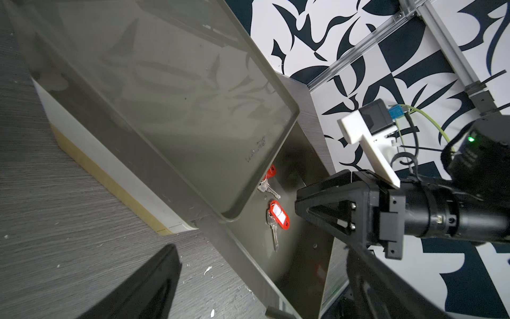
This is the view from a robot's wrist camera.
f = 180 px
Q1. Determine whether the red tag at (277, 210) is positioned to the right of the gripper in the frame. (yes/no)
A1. Yes.

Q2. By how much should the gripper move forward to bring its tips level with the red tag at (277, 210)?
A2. 0.134 m.

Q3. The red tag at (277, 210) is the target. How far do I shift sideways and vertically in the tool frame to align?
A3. 0.025 m right and 0.099 m down.

